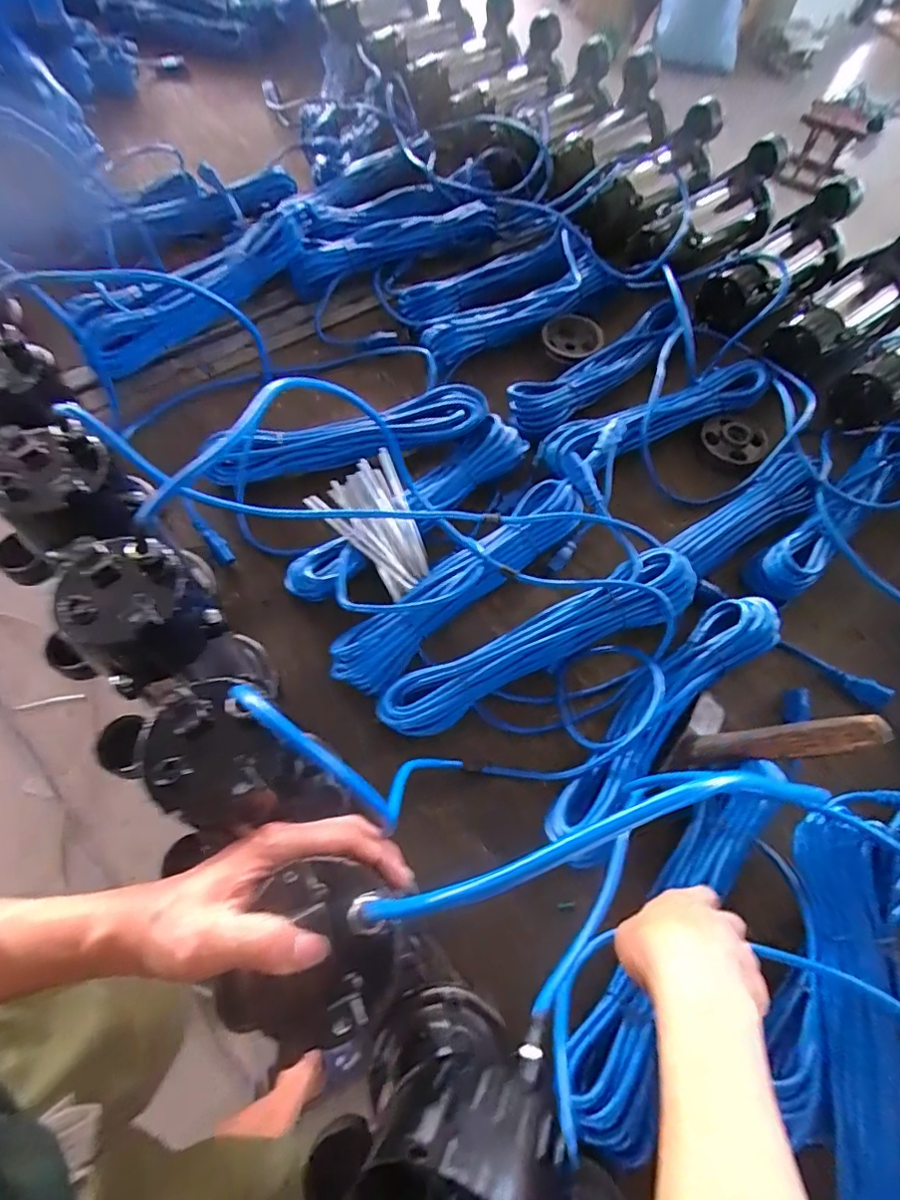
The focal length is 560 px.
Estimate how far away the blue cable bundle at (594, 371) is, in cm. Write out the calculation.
Edge pixels: (511, 421), (674, 311)
True size ≈ 27.9 cm
Apparent size = √((674 - 511)² + (421 - 311)²) = 197 px
Depth = focal length × true size / apparent size = 560 × 27.9 / 197 = 79.3 cm
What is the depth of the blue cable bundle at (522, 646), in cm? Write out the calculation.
Edge pixels: (385, 726), (694, 571)
True size ≈ 35.7 cm
Apparent size = √((694 - 385)² + (726 - 571)²) = 346 px
Depth = focal length × true size / apparent size = 560 × 35.7 / 346 = 57.8 cm
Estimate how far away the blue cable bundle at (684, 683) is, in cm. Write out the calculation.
Edge pixels: (766, 600), (546, 834)
True size ≈ 32.7 cm
Apparent size = √((766 - 546)² + (834 - 600)²) = 321 px
Depth = focal length × true size / apparent size = 560 × 32.7 / 321 = 57.0 cm
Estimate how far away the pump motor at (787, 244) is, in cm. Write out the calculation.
Edge pixels: (696, 322), (863, 191)
True size ≈ 32.1 cm
Apparent size = √((863 - 696)² + (322 - 191)²) = 212 px
Depth = focal length × true size / apparent size = 560 × 32.1 / 212 = 84.8 cm
